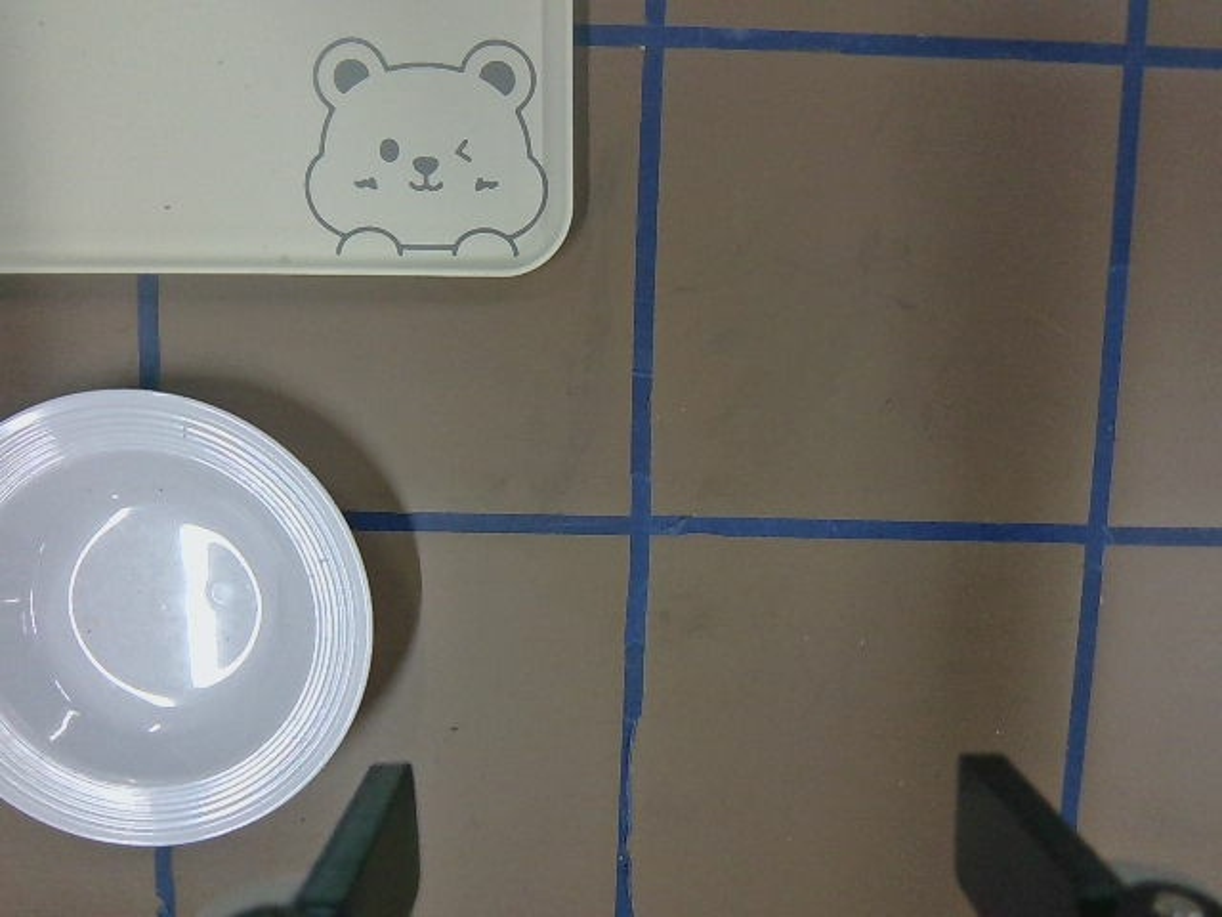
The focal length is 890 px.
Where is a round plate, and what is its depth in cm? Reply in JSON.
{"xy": [188, 621], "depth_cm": 45.0}
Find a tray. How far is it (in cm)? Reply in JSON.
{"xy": [218, 134], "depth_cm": 42.3}
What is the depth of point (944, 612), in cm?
46.6
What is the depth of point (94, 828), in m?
0.438
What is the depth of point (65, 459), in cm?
41.6
